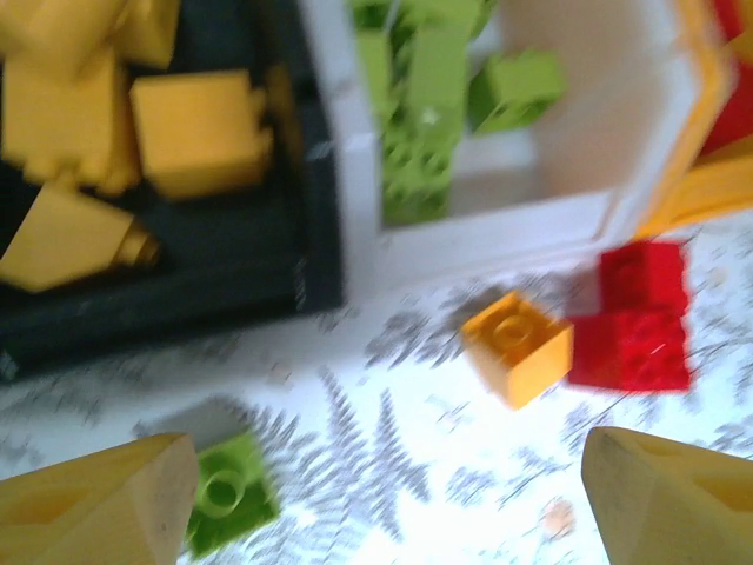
Suppose a robot must pull the green brick located at [513, 88], not push it, so it lines up with the image centre. Which side of the green brick located at [513, 88] should the gripper hold, left or right? Answer: left
If this photo were rotated a quarter turn clockwise, which part would the orange-yellow lego located at [519, 347] end up in, top or bottom? Answer: bottom
